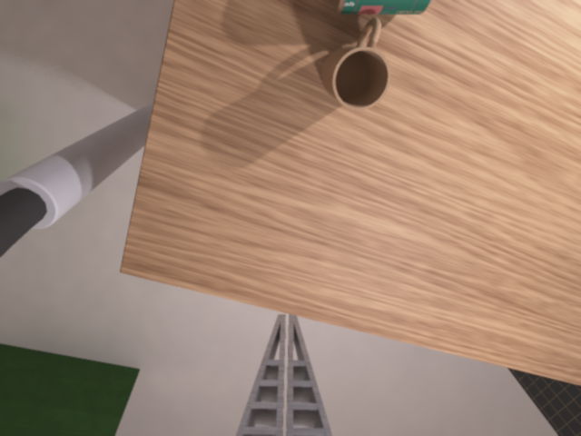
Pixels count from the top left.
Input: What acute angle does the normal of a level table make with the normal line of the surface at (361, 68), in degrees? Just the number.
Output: 0
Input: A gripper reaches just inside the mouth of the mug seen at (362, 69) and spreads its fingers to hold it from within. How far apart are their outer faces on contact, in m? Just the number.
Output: 0.064
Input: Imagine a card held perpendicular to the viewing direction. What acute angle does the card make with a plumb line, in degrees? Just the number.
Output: 62
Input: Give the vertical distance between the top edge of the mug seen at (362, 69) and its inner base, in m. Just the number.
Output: 0.078
